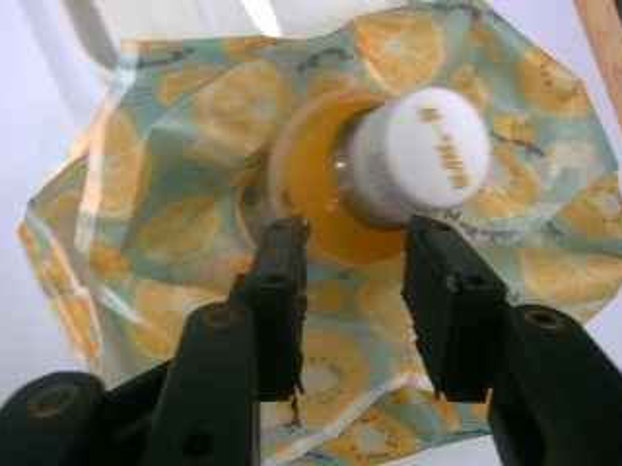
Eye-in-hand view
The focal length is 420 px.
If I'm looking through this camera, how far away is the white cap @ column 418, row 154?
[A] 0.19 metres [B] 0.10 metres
[B] 0.10 metres

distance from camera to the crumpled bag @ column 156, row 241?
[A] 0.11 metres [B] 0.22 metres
[B] 0.22 metres

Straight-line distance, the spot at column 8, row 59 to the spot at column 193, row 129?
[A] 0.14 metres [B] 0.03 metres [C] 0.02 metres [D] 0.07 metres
[A] 0.14 metres

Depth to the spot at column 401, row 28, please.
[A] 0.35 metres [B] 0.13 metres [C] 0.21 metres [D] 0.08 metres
[C] 0.21 metres

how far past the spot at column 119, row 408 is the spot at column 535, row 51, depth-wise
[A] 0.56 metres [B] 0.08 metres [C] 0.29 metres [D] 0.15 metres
[D] 0.15 metres

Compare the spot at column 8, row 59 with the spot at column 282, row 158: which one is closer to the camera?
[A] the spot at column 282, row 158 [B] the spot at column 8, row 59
[A] the spot at column 282, row 158

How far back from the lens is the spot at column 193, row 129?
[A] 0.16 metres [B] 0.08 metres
[A] 0.16 metres

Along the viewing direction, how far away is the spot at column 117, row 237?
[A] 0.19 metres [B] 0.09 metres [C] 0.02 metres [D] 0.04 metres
[A] 0.19 metres

